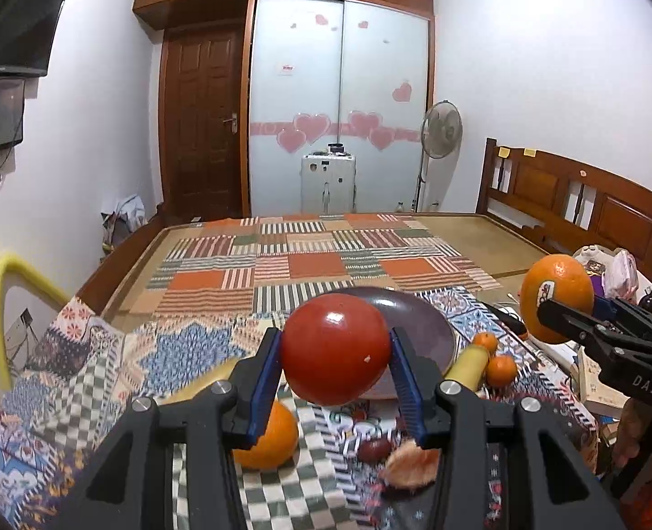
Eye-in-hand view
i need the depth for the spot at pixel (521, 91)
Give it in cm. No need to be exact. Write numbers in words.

one hundred ten centimetres

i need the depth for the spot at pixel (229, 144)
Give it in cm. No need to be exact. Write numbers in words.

two hundred thirty-nine centimetres

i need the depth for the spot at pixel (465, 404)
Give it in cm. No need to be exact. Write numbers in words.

six centimetres

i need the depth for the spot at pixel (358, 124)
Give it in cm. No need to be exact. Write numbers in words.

two hundred one centimetres

